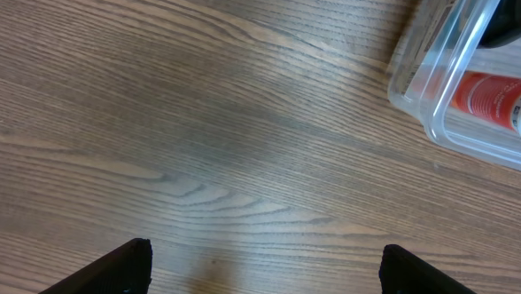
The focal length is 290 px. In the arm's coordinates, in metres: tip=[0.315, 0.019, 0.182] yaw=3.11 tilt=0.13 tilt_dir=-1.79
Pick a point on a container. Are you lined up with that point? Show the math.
Container: at (436, 53)
Where the gripper would land: (259, 124)
Error right in the picture: about 0.116 m
Error up in the picture: about 0.066 m
Picture right, in the arm's axes = (cos(yaw), sin(yaw)) = (cos(3.11), sin(3.11)) = (-1.000, 0.032)
Picture up, in the arm's axes = (-sin(yaw), cos(yaw)) = (-0.032, -1.000)
Move = error right * picture right + error up * picture up = 0.116 * (-1.000, 0.032) + 0.066 * (-0.032, -1.000) = (-0.118, -0.062) m
Target = tip + move = (0.315, 0.019) + (-0.118, -0.062) = (0.197, -0.043) m
Distance to move = sqrt((-0.118)^2 + (-0.062)^2) = 0.133 m
Lined up (within 0.02 m)? 0.133 >= 0.02, so no
